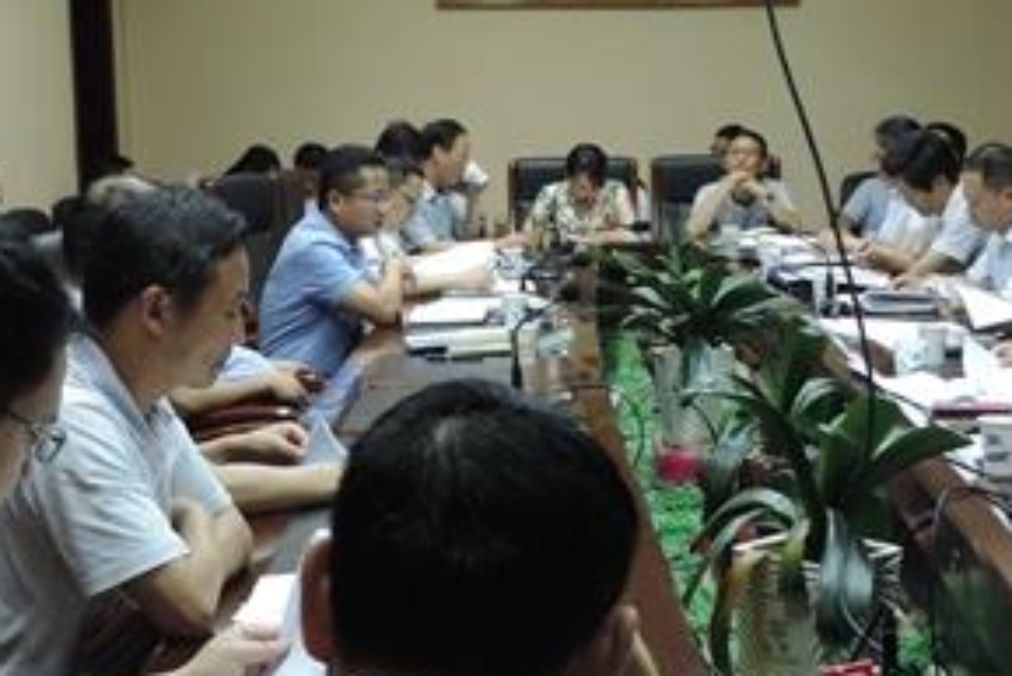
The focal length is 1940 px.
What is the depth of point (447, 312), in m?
5.337
